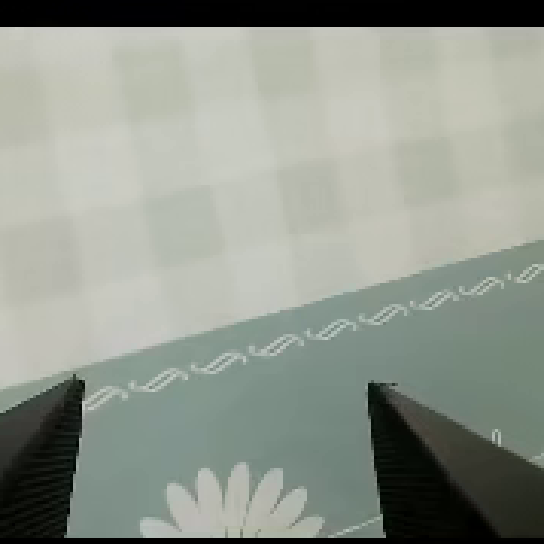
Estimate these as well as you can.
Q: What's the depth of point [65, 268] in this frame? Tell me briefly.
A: 373 millimeters from the camera.
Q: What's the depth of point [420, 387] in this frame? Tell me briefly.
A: 443 millimeters from the camera.
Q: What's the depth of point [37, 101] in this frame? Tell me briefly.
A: 369 millimeters from the camera.
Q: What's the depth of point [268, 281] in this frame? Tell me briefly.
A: 411 millimeters from the camera.
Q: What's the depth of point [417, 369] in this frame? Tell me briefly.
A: 443 millimeters from the camera.
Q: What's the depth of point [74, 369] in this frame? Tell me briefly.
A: 373 millimeters from the camera.
